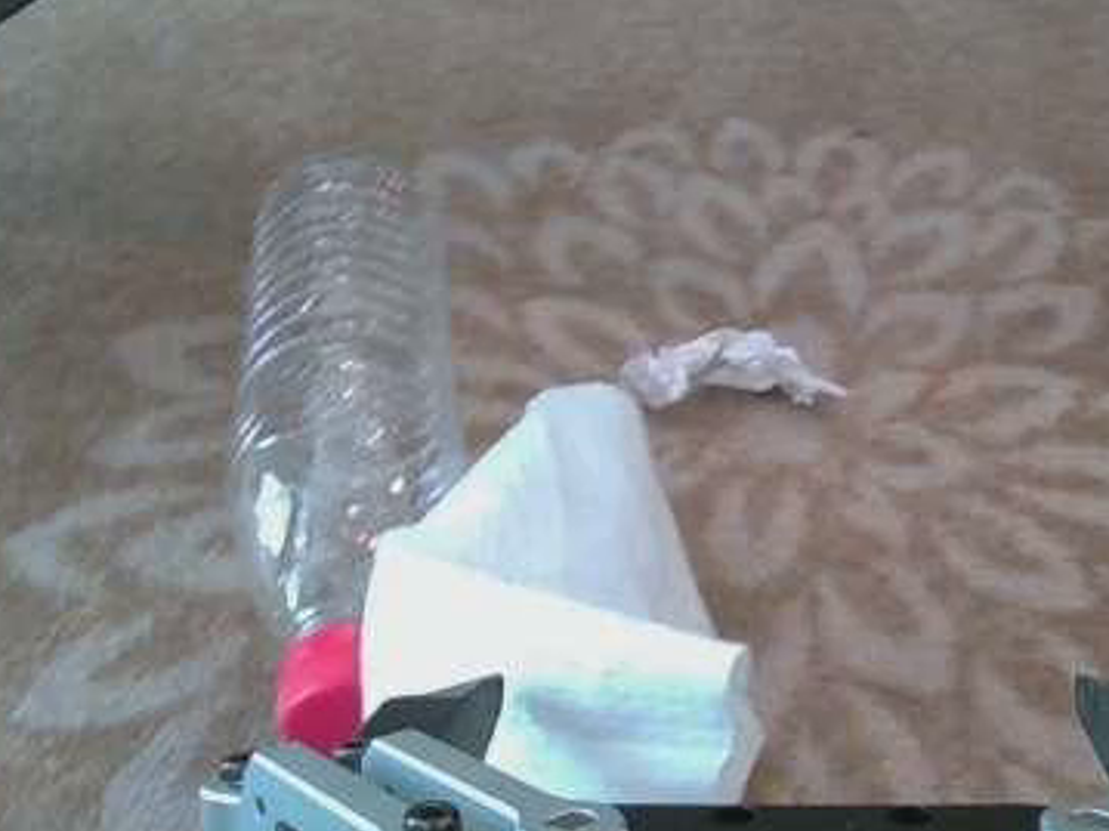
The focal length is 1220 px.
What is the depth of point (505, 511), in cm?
26.2
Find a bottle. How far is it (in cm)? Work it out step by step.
Pixel: (347, 415)
Endpoints: (236, 412), (455, 412)
Span in pixels = 455 − 236 = 219 px
True span ≈ 5.8 cm
Distance = focal length × true span ÷ span in pixels = 1220 × 5.8 ÷ 219 = 32.3 cm
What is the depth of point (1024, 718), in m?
0.32
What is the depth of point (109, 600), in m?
0.34
